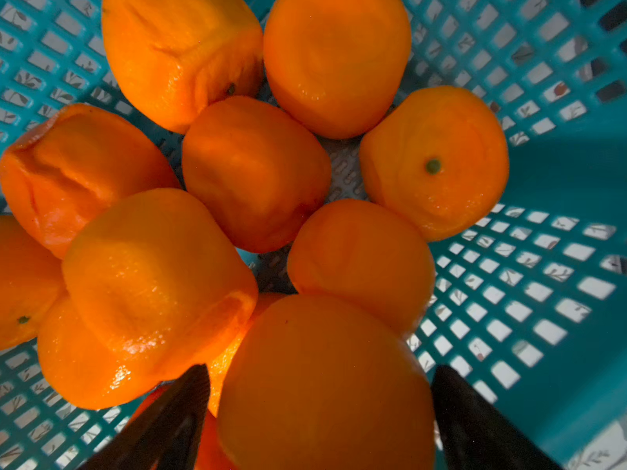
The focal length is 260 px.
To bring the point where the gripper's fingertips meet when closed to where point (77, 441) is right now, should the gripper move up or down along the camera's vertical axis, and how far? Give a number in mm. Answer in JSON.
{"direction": "down", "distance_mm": 66}

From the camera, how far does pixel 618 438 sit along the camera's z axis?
171 millimetres

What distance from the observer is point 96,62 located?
0.449 feet

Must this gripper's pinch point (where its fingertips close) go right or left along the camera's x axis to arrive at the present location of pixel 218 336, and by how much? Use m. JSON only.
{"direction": "left", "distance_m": 0.044}

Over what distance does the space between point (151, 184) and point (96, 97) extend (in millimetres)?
62

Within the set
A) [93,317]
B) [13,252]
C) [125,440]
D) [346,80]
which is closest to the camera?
[125,440]

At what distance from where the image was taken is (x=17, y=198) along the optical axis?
0.118 metres

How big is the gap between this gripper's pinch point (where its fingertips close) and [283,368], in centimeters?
2.9

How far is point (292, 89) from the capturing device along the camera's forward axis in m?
0.115

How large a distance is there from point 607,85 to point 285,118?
0.136 metres

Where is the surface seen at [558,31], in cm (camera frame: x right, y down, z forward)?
(9.7, -7.5, 9.9)

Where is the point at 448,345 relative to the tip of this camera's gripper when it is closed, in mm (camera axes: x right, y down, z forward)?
(66, 5, 40)

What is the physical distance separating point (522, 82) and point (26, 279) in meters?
0.263

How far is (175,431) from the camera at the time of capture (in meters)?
0.078

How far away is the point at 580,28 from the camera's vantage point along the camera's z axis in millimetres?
92

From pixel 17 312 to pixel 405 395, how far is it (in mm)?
194

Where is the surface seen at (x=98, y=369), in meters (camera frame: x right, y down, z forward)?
(-0.104, 0.060, 0.133)

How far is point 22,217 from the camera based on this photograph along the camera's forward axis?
12.0cm

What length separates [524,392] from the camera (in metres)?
0.090

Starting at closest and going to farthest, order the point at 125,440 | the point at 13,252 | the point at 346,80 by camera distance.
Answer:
the point at 125,440, the point at 346,80, the point at 13,252

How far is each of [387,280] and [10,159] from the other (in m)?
0.165

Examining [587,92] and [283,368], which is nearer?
[283,368]

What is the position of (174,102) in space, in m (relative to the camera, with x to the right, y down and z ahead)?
(-0.060, -0.054, 0.116)

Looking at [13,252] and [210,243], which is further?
[13,252]

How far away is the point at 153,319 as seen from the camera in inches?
3.57

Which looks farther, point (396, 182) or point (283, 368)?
point (396, 182)

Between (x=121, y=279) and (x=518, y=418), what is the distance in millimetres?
140
